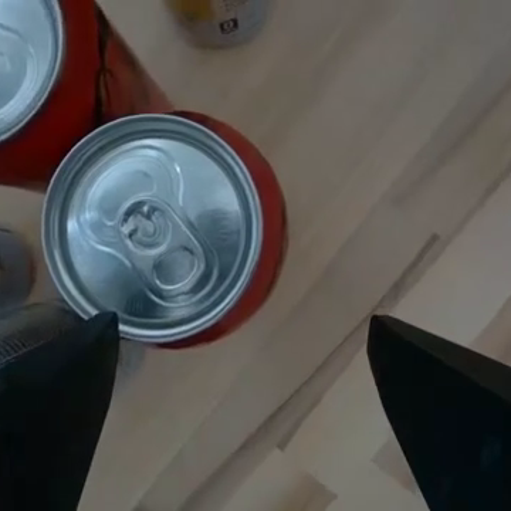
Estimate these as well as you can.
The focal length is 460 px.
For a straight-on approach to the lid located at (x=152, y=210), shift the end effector 0.9 inches to the left and 1.2 inches up.
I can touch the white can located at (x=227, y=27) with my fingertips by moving 0.1 inches to the left, 3.3 inches up and 5.1 inches forward.
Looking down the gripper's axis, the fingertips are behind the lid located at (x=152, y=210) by 0.3 inches.
